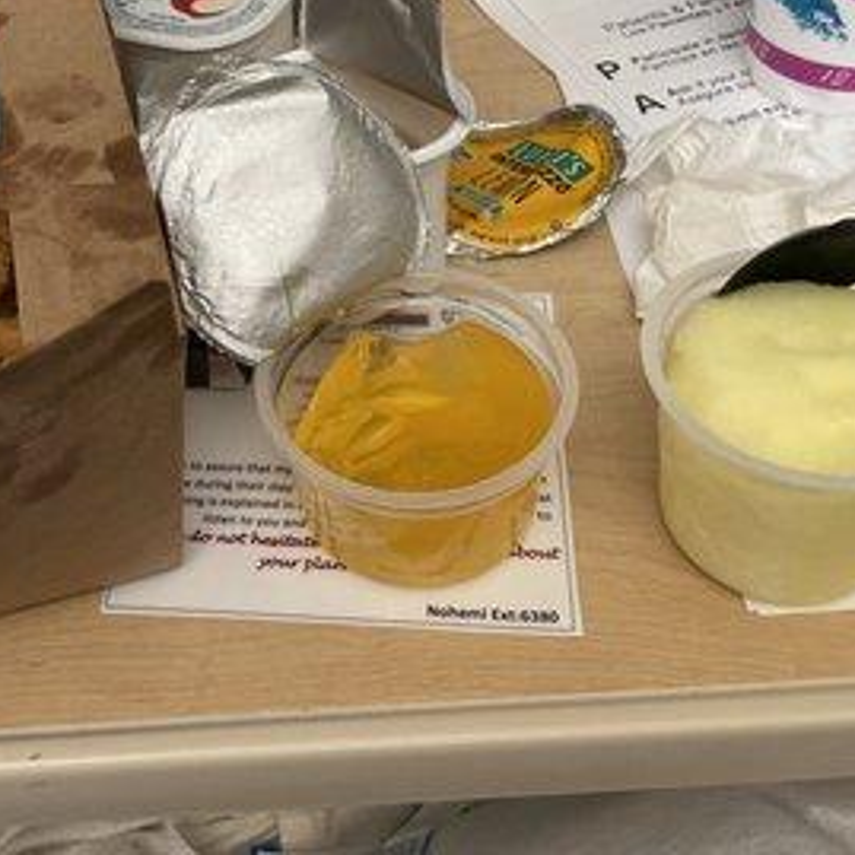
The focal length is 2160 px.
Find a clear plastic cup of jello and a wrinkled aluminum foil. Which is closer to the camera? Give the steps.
Clear plastic cup of jello: pixel (805, 424), depth: about 44.3 cm
Wrinkled aluminum foil: pixel (278, 201), depth: about 48.9 cm
Depths: 44.3 < 48.9
Closer to the camera: clear plastic cup of jello
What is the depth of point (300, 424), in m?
0.472
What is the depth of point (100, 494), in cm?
43.6
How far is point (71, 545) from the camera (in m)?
0.446
